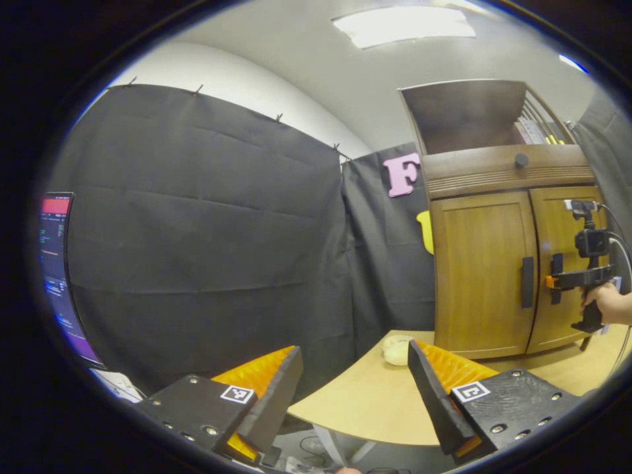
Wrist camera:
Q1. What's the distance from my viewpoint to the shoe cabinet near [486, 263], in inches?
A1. Around 14.1 inches.

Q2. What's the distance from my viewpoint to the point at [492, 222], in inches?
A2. Around 14.0 inches.

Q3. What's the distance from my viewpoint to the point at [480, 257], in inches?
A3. Around 14.6 inches.

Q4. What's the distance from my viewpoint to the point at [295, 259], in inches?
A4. Around 42.6 inches.

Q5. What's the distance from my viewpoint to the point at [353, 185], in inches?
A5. Around 52.4 inches.

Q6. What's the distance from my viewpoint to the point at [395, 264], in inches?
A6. Around 44.1 inches.

